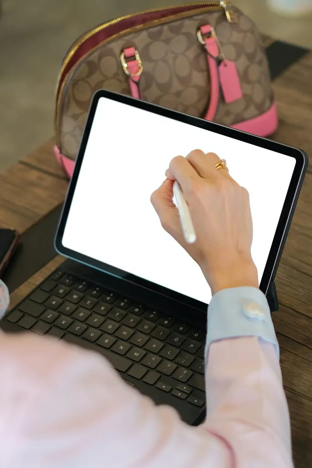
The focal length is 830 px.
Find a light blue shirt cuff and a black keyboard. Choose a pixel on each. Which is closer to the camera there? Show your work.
Light blue shirt cuff: pixel (239, 316), depth ≈ 75.7 cm
Black keyboard: pixel (119, 334), depth ≈ 92.2 cm
Depths: 75.7 < 92.2
Closer to the camera: light blue shirt cuff
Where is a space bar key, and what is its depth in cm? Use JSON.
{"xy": [103, 352], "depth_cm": 90.6}
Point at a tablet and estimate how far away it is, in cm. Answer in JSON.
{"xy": [139, 169], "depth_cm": 97.9}
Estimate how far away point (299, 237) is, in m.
1.04
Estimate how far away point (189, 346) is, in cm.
91.0
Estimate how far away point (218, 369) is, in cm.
74.3
